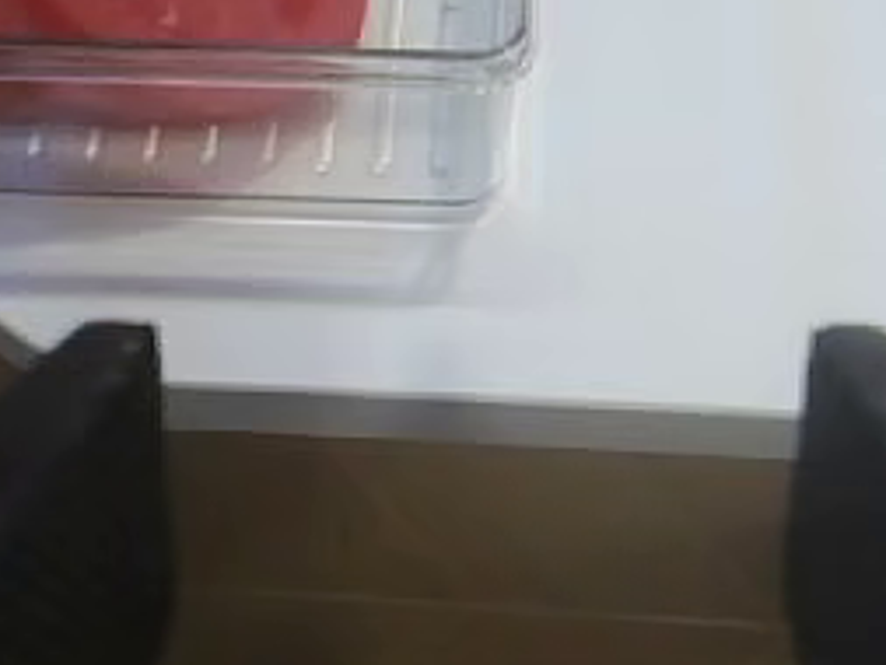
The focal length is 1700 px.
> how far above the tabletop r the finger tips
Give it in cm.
15.4 cm
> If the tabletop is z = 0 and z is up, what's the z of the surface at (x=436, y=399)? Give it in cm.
0.0 cm
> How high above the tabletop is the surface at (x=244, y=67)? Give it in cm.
4.4 cm
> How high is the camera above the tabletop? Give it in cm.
26.7 cm
